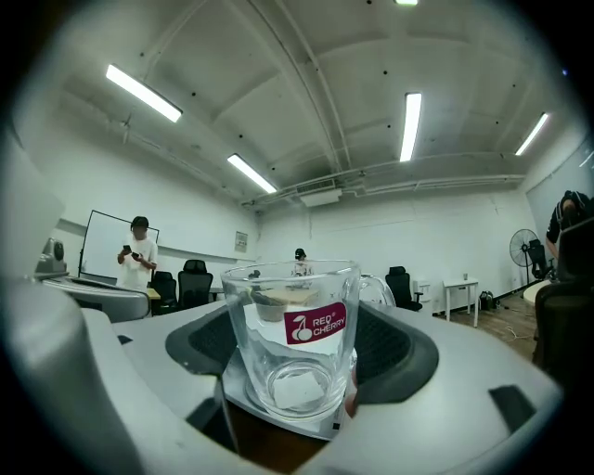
**Question:** what's the real distance pixel (380, 124) to pixel (289, 136)
Reply in plain English.
**Answer:** Just about 1.90 meters.

**Question:** what's the real distance pixel (334, 239) to pixel (403, 210)
Reply in plain English.
**Answer:** Just about 1.90 meters.

**Question:** what's the real distance pixel (264, 209) to pixel (191, 179)
Reply in plain English.
**Answer:** Just about 2.54 meters.

**Question:** Can you tell how far pixel (289, 136) is from the camera? Reply in plain English.
**Answer:** 2.48 meters.

**Question:** Order pixel (233, 118) and pixel (403, 210) by distance to the camera: which is closest? Reply in plain English.
**Answer:** Pixel (233, 118), I think.

**Question:** Is distance camera to pixel (334, 239) smaller than 1.5 meters? True or false?
**Answer:** false

**Question:** If I'm looking through this camera, how far away is pixel (380, 124)? Reply in plain English.
**Answer:** 2.15 meters or so.

**Question:** Verify: pixel (264, 209) has smaller depth from the camera than pixel (191, 179). True or false?
**Answer:** false

